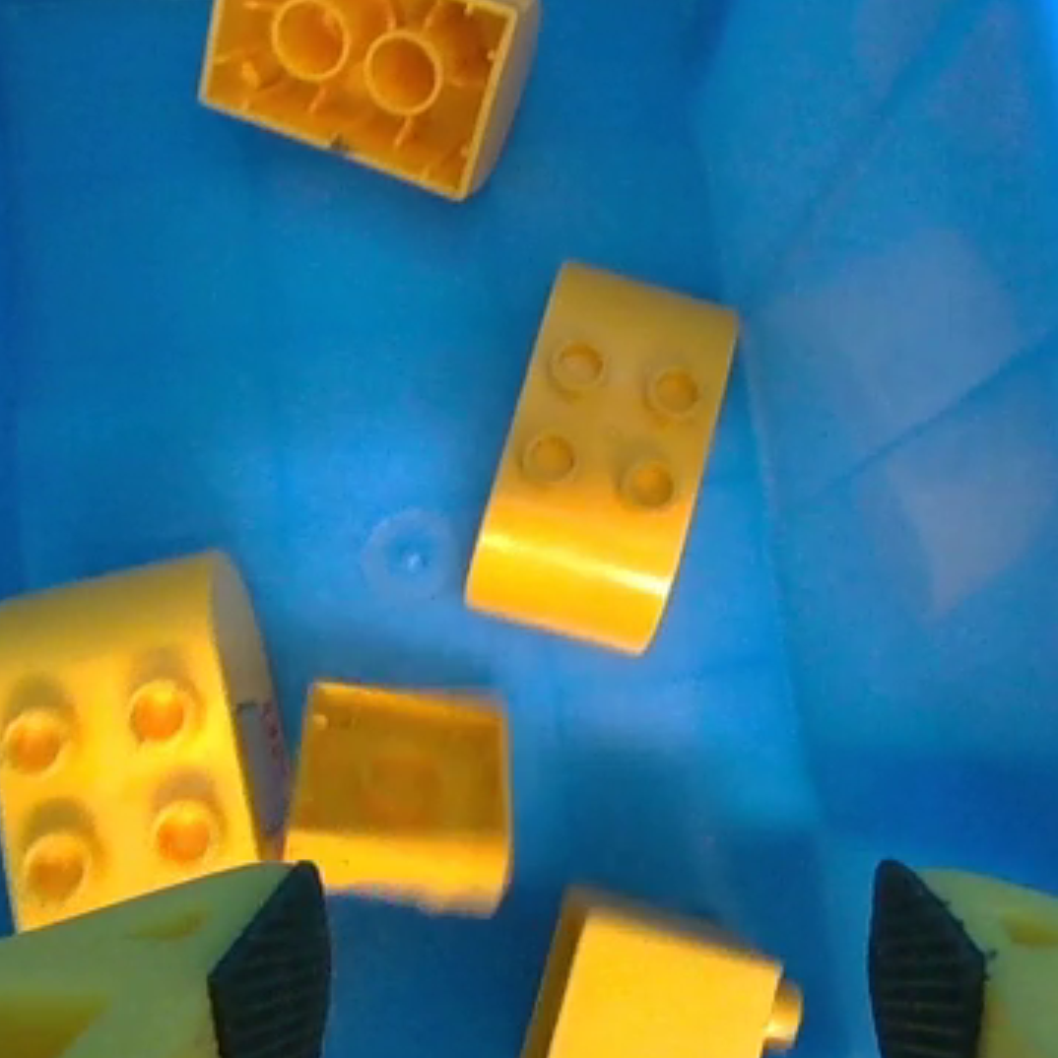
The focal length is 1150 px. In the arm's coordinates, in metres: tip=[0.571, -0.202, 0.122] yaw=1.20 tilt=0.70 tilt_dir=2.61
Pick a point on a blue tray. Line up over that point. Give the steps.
Blue tray: pixel (10, 320)
Where the gripper would land: (526, 837)
Offset right in the picture ≈ -0.089 m
Offset up in the picture ≈ 0.085 m
Picture right, in the arm's axes = (cos(yaw), sin(yaw)) = (cos(1.20), sin(1.20)) = (0.362, 0.932)
Picture up, in the arm's axes = (-sin(yaw), cos(yaw)) = (-0.932, 0.362)
Move = offset right · picture right + offset up · picture up = -0.089 · (0.362, 0.932) + 0.085 · (-0.932, 0.362) = (-0.111, -0.052) m
Goal = tip + move = (0.571, -0.202) + (-0.111, -0.052) = (0.460, -0.254) m
Distance to move = √((-0.111)² + (-0.052)²) = 0.123 m
Lined up before moving (within 0.02 m)? 0.123 ≥ 0.02, so no
